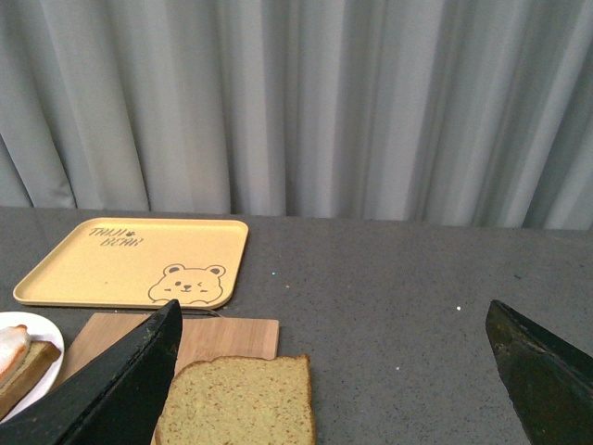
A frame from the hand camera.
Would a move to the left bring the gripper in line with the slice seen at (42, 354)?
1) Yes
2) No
1
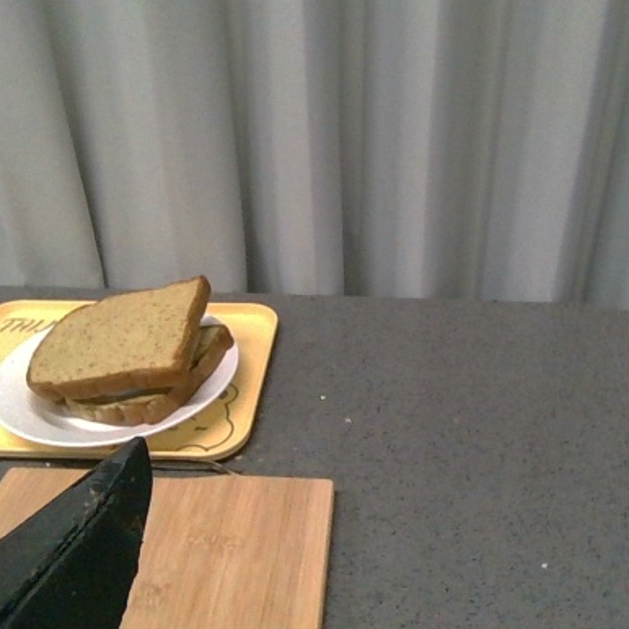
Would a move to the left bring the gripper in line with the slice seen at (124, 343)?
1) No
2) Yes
2
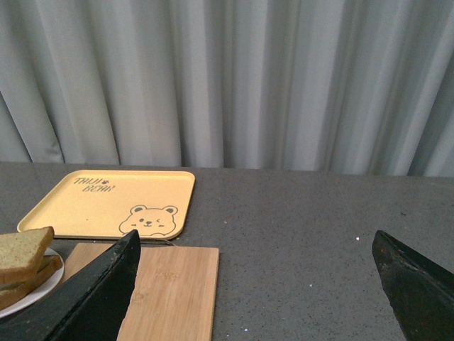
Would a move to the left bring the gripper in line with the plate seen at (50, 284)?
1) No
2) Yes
2
